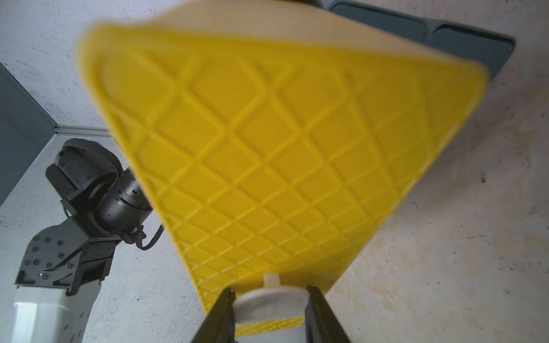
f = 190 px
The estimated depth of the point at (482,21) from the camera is six inches.
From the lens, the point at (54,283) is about nine inches away.
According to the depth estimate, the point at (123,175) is nine inches from the camera.
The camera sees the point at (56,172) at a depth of nine inches.
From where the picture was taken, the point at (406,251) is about nine inches away.
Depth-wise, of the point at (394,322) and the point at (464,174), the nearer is the point at (464,174).
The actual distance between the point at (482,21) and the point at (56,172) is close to eighteen inches.
